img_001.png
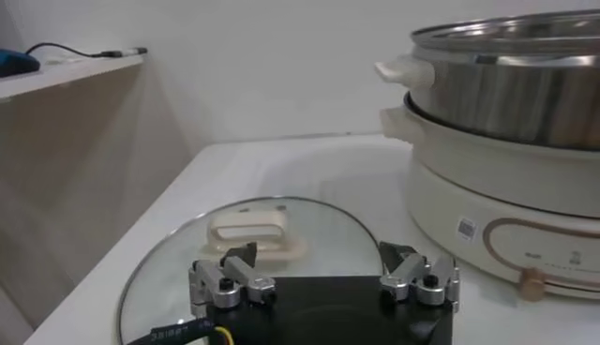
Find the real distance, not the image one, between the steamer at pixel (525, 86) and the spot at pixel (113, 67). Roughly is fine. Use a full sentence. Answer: Going straight from the steamer at pixel (525, 86) to the spot at pixel (113, 67) covers 0.62 metres.
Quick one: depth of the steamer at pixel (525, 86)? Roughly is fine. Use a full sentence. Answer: The estimated depth of the steamer at pixel (525, 86) from the camera is 0.21 metres.
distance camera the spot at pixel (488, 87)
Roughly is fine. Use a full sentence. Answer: The distance between the lens and the spot at pixel (488, 87) is 0.23 metres.
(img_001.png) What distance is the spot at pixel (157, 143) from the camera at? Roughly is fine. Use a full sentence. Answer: Looking through the camera, the spot at pixel (157, 143) is about 0.73 metres away.
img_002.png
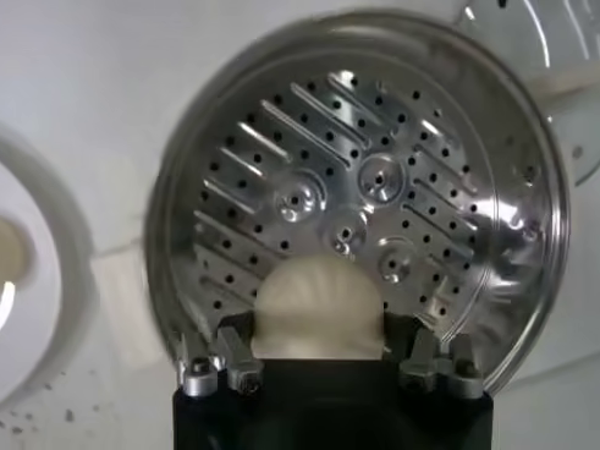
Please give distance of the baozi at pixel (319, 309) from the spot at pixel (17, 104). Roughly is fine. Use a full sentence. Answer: The segment joining the baozi at pixel (319, 309) and the spot at pixel (17, 104) has a length of 0.38 metres.
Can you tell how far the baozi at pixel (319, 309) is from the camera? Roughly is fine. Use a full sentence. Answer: From the lens, the baozi at pixel (319, 309) is about 0.22 metres away.
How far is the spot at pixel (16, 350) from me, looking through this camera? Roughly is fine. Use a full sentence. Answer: The spot at pixel (16, 350) sits 0.42 metres from the camera.
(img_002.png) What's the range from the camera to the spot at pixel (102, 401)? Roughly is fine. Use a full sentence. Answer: Along the camera's viewing axis, the spot at pixel (102, 401) is 0.46 metres out.
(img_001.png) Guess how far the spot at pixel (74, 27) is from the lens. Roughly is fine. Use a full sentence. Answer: The spot at pixel (74, 27) sits 0.62 metres from the camera.
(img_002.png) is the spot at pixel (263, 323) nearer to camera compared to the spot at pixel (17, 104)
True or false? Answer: true
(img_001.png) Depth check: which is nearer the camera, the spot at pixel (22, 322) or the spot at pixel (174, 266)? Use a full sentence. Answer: In the comparison between the spot at pixel (22, 322) and the spot at pixel (174, 266), the closer to the camera is the spot at pixel (174, 266).
